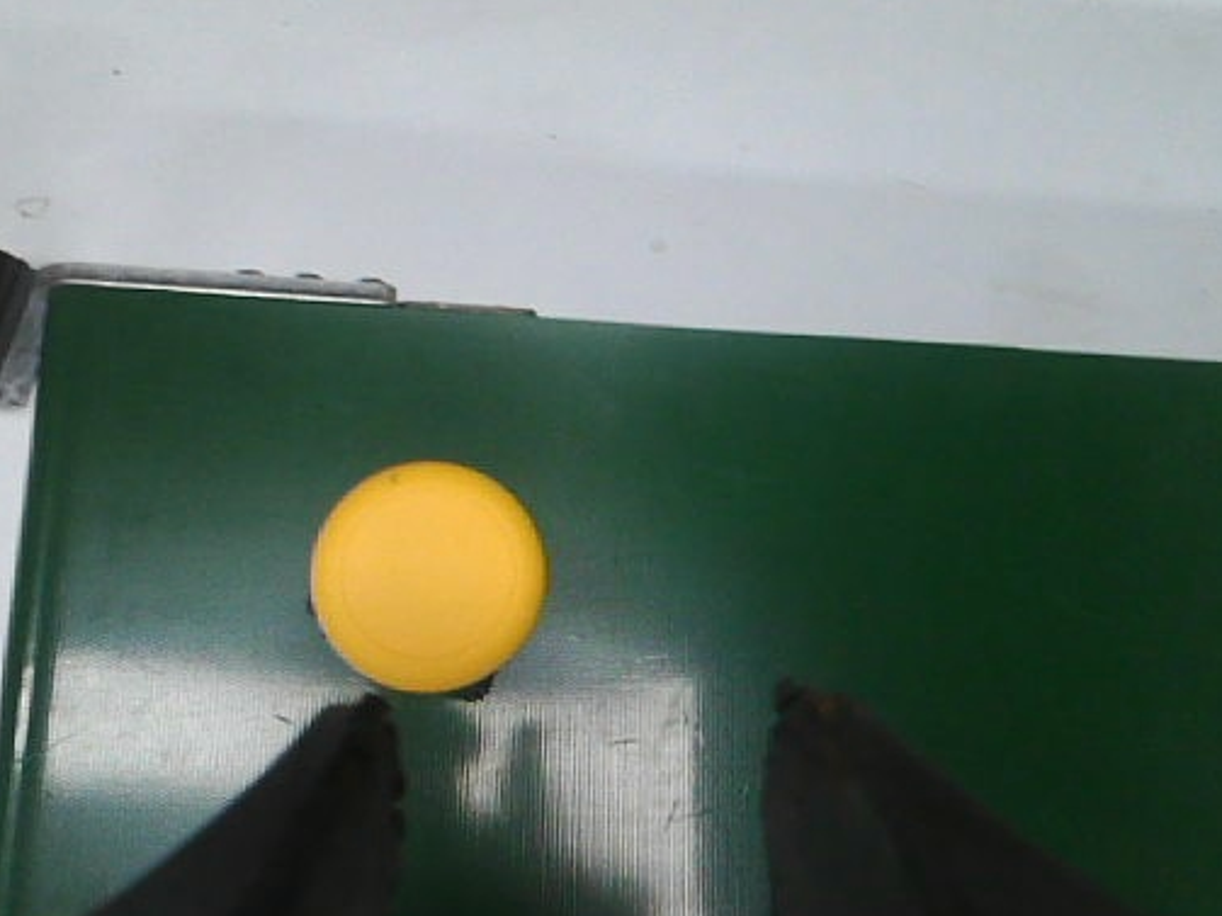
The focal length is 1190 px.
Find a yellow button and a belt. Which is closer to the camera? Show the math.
Yellow button: at (426, 579), depth ≈ 18.8 cm
Belt: at (892, 584), depth ≈ 28.2 cm
Comparison: 18.8 < 28.2
Answer: yellow button
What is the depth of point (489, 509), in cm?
19.1
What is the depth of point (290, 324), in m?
0.274
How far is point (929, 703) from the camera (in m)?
0.278
